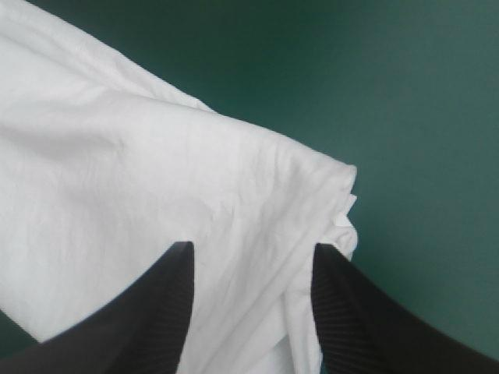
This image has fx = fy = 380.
**how far is the cloth @ [120, 167] away from the gripper tips
(Unit: m)**
0.149 m.

